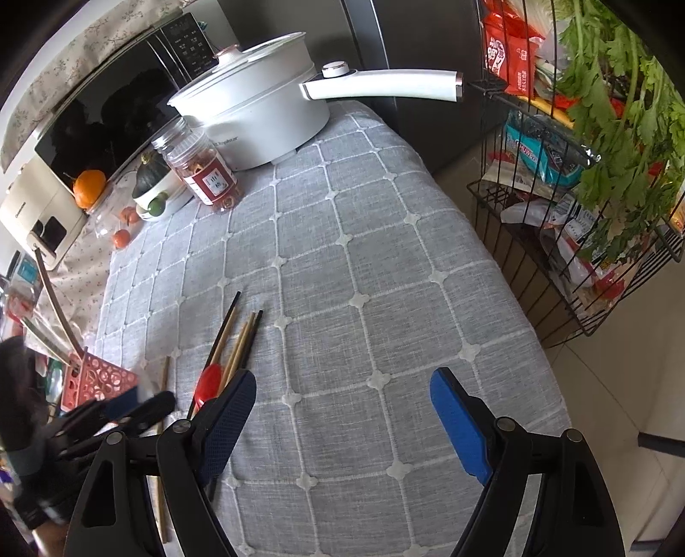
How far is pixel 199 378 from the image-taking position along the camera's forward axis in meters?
0.233

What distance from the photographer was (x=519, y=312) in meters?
0.182

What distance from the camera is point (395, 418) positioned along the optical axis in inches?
6.87

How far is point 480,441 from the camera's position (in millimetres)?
62

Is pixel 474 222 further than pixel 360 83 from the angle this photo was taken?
Yes

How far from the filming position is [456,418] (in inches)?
3.17

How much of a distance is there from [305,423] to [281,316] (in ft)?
0.325

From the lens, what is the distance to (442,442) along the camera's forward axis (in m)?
0.156

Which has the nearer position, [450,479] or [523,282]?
[450,479]

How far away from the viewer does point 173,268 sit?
0.317m

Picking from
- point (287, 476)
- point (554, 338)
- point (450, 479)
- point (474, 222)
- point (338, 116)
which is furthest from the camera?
point (474, 222)

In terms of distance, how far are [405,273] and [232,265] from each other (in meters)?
0.193

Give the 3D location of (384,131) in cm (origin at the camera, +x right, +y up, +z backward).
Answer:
(5.9, 25.1, -32.7)

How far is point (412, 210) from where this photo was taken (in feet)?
0.824

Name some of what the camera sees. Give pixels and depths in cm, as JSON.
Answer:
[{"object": "squash", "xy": [150, 173], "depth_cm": 32.2}, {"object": "chopsticks", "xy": [240, 339], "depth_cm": 23.7}, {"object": "long handle", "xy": [389, 85], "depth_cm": 23.0}]

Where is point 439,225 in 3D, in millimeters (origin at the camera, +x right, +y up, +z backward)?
(91, 74, -236)

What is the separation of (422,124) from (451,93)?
1.090ft

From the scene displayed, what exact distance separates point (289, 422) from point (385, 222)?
0.204 metres
